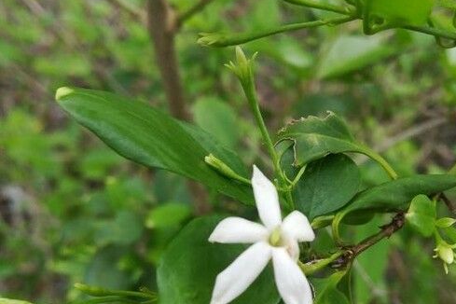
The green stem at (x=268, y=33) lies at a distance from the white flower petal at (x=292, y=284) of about 5cm.
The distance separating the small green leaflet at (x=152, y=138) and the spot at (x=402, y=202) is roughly 5cm.
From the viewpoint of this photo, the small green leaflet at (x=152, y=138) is 19cm away.
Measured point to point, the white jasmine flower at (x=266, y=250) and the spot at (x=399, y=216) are 3cm apart.
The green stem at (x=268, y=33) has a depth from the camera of 19cm.
